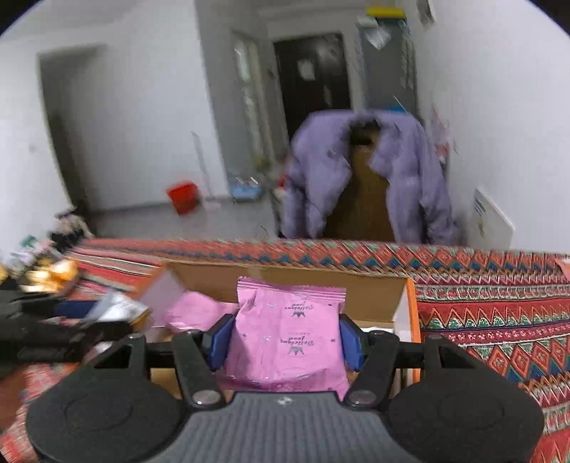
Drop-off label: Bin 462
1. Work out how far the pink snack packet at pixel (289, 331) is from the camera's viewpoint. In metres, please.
0.12 m.
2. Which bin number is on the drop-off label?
Bin 462
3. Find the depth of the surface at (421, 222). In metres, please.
0.93 m.
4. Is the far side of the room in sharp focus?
No, it's blurry
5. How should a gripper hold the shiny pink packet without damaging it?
Gently, without squeezing it hard
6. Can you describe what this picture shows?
A black gripper holds a shiny pink packet in front of an open cardboard box on a patterned bedspread, with a blurry room behind.
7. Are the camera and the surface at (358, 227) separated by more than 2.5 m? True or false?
False.
